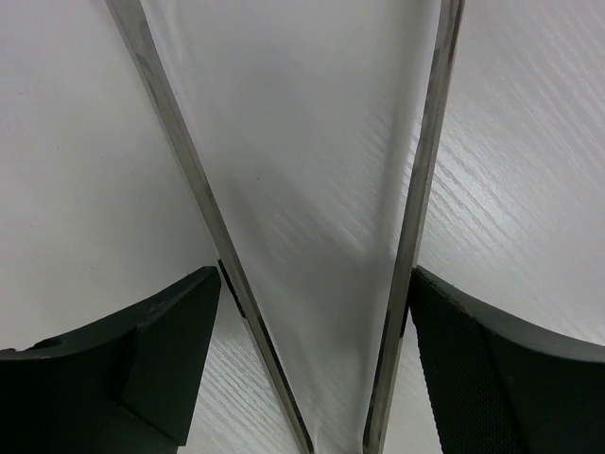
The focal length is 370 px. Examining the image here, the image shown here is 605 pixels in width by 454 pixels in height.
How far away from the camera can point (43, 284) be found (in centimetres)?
14.6

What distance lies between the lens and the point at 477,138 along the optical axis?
142 millimetres

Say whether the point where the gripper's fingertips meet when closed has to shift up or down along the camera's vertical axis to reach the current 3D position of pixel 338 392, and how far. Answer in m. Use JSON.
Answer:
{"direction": "down", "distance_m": 0.050}

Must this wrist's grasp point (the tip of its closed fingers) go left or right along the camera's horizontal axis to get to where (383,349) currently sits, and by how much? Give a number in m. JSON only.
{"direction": "right", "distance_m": 0.030}

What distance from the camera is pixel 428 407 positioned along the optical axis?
0.512 feet

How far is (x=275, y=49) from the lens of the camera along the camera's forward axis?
0.448 ft

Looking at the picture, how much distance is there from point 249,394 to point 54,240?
100mm

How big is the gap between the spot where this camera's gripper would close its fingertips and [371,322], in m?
0.032

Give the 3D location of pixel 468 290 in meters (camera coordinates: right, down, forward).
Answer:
(0.066, 0.026, 0.149)

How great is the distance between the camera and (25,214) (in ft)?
0.468

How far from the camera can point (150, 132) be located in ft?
0.458

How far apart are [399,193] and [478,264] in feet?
0.144

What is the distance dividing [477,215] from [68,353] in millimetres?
139

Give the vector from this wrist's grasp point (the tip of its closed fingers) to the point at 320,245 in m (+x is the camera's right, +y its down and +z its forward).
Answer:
(0.004, -0.012, -0.003)

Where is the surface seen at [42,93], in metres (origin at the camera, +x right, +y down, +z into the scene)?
(-0.100, -0.051, 0.137)

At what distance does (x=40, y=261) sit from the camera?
0.145 meters

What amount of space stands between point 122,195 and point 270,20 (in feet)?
0.285

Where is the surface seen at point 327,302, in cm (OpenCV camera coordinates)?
(0.8, 3.0, 14.9)

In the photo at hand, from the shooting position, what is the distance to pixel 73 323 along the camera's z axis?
148 mm

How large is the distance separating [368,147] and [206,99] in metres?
0.064

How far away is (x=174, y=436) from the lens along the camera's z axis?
0.104m

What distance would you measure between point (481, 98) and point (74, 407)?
0.506ft
